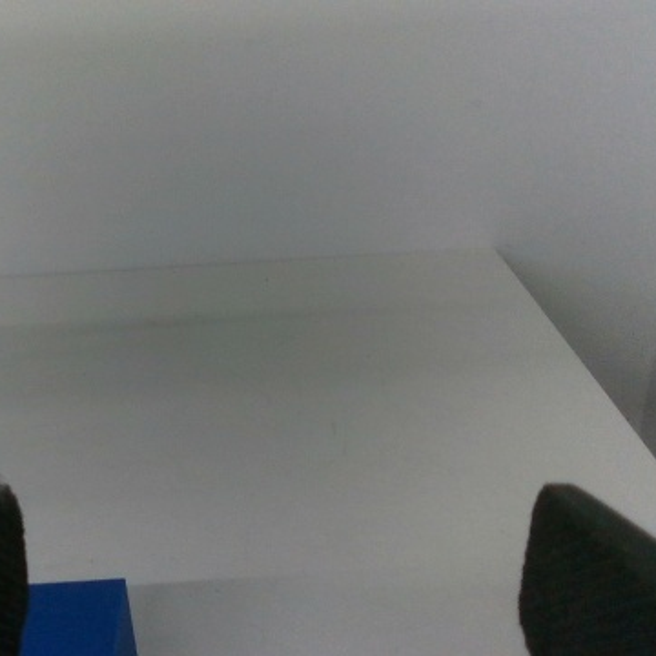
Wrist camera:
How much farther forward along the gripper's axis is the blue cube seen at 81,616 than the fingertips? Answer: 12.5cm
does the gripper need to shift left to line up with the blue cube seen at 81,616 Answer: yes
